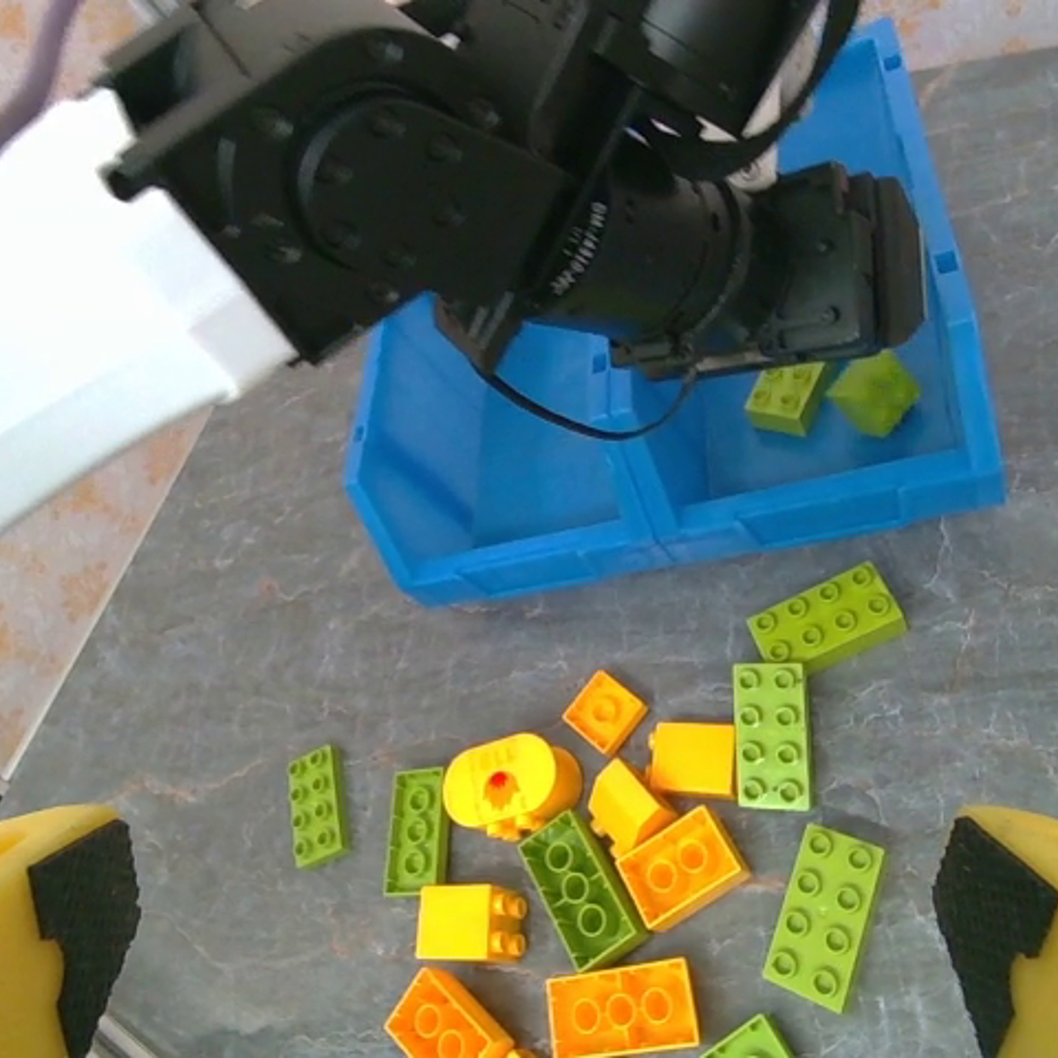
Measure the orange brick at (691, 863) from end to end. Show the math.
Physical span: about 5.0 cm
Edge pixels: (636, 900), (730, 838)
Apparent span = sqrt((730 - 636)^2 + (900 - 838)^2) = 113 px
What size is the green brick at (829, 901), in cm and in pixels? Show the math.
Physical span: about 6.2 cm
Edge pixels: (803, 994), (848, 838)
Apparent span = sqrt((848 - 803)^2 + (994 - 838)^2) = 162 px
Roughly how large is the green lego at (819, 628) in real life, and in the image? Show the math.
Physical span: about 6.2 cm
Edge pixels: (763, 654), (891, 595)
Apparent span = sqrt((891 - 763)^2 + (654 - 595)^2) = 141 px
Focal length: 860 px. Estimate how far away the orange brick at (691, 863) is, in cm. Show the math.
Depth = focal length * physical span / apparent span = 860 * 5.0 / 113 = 38.1 cm
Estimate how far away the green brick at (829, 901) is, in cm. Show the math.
Depth = focal length * physical span / apparent span = 860 * 6.2 / 162 = 32.9 cm
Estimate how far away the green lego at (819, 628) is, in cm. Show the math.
Depth = focal length * physical span / apparent span = 860 * 6.2 / 141 = 37.8 cm
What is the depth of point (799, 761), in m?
0.374
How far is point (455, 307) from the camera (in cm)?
22.9
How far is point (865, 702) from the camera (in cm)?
38.9
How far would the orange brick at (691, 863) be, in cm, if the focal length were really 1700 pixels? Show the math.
Depth = focal length * physical span / apparent span = 1700 * 5.0 / 113 = 75.2 cm
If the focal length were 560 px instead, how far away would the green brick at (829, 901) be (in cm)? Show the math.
Depth = focal length * physical span / apparent span = 560 * 6.2 / 162 = 21.4 cm
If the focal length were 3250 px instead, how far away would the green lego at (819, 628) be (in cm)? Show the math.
Depth = focal length * physical span / apparent span = 3250 * 6.2 / 141 = 142.9 cm
